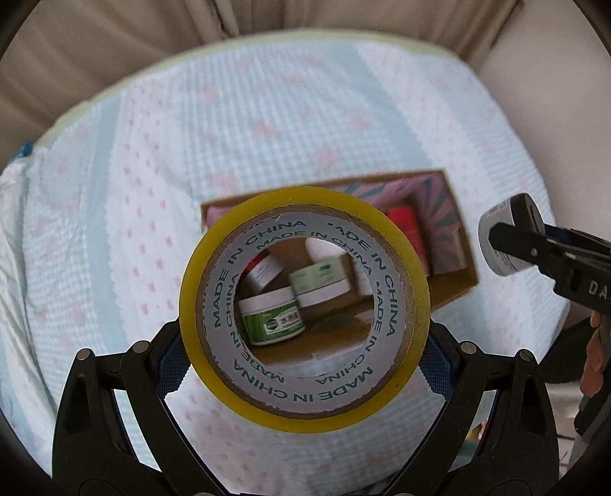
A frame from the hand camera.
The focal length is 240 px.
I need to know: is point (201, 316) over 5 centimeters from the camera? -> Yep
Quick check: how far is point (221, 42) from point (422, 326)? -> 64.6 centimeters
From the camera's point of view, is point (422, 326) or point (471, 116) farther away? -> Point (471, 116)
Estimate the real-world distance between point (444, 147) and point (304, 104). -> 28.3 centimeters
